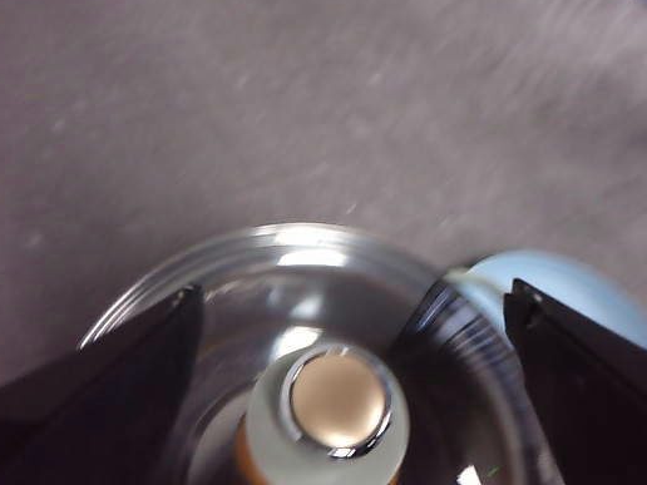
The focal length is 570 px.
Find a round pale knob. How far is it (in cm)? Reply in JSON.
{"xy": [339, 402], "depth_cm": 22.9}
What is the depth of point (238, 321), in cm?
35.8
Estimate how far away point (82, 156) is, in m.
0.52
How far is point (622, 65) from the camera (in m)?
0.78
